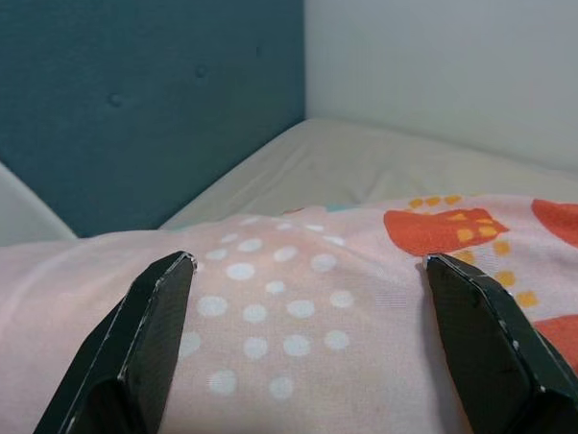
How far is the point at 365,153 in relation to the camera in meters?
0.977

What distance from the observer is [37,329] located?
11.6 cm

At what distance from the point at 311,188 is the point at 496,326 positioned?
0.816 meters

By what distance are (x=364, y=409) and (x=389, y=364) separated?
0.013 metres

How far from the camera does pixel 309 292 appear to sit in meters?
0.114

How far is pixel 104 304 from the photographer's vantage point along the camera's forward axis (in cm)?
11.4

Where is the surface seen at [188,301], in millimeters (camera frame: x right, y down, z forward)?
(-29, 24, 112)

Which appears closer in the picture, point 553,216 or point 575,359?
point 575,359

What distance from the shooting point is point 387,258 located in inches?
4.84

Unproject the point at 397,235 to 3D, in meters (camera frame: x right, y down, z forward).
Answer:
(0.036, 0.006, 0.130)

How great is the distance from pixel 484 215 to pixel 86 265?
0.455ft

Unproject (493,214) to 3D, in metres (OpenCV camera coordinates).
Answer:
(0.070, -0.001, 0.133)

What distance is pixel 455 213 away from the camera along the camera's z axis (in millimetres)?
132

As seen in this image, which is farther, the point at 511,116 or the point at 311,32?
the point at 311,32

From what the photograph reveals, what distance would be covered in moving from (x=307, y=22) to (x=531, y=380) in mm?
1099

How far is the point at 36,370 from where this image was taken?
0.108 m

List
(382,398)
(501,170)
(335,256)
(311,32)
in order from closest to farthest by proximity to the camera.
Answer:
1. (382,398)
2. (335,256)
3. (501,170)
4. (311,32)

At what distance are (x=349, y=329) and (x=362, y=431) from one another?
0.96 inches

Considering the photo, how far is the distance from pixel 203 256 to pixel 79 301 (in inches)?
1.51

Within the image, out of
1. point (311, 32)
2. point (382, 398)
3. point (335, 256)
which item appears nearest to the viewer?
point (382, 398)

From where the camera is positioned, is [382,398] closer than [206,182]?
Yes

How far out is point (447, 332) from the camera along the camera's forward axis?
9.8cm

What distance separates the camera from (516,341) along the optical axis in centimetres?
7.3
